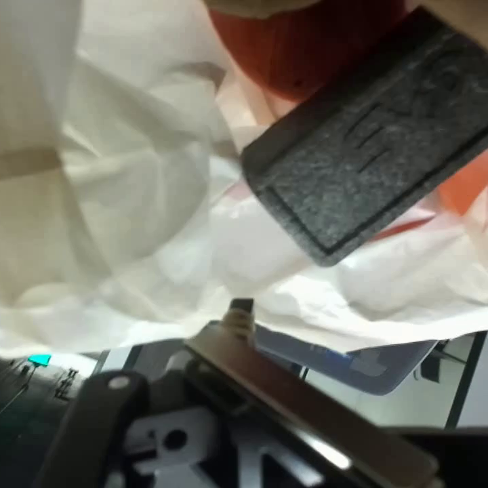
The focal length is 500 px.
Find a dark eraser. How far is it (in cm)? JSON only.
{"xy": [391, 127], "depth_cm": 17.1}
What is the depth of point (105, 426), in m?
0.09
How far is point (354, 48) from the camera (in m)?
0.18
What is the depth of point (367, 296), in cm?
23.5
